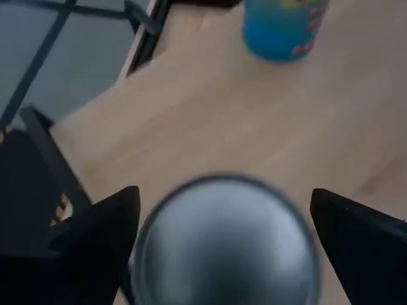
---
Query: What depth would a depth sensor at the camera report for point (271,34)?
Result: 21.4 centimetres
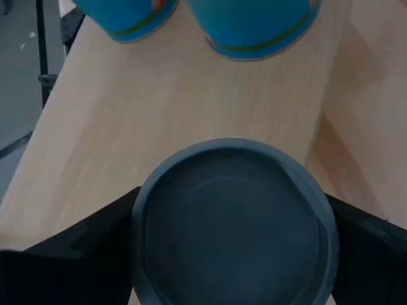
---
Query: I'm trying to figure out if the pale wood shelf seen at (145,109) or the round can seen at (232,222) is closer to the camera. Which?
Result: The round can
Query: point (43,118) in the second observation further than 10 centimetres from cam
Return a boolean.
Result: True
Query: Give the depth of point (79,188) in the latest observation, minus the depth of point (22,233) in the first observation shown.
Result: -98.1 centimetres
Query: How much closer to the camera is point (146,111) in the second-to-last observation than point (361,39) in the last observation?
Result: 4.5 centimetres
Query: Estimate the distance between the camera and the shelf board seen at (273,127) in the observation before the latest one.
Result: 21.3 centimetres
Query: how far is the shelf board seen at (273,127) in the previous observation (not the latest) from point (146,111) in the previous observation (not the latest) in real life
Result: 10.4 centimetres
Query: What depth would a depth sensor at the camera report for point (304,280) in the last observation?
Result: 7.8 centimetres
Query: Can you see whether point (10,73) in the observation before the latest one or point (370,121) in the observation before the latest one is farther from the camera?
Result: Point (10,73) in the observation before the latest one
